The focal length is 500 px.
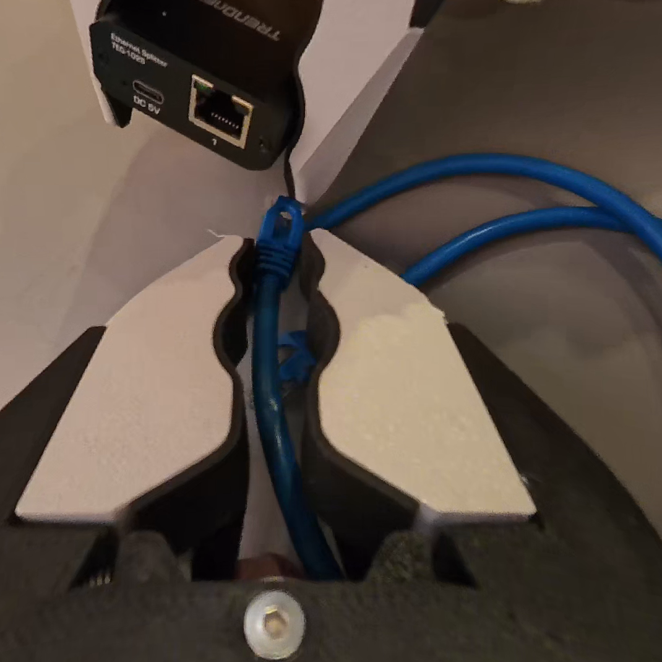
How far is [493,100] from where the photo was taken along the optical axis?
161 millimetres

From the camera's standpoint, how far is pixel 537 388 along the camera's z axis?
0.488ft

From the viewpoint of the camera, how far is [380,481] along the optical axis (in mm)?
70

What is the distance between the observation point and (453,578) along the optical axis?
0.216 feet

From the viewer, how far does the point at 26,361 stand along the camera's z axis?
6.13 inches

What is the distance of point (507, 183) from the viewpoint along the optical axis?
0.516 ft

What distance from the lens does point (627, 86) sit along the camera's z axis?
0.524 feet

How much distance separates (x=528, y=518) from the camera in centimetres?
6.8

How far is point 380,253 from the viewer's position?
15.6 centimetres

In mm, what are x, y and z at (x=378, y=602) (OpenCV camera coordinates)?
(4, 27, 55)

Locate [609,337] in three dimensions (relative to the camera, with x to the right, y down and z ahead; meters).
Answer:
(0.076, 0.000, 0.150)
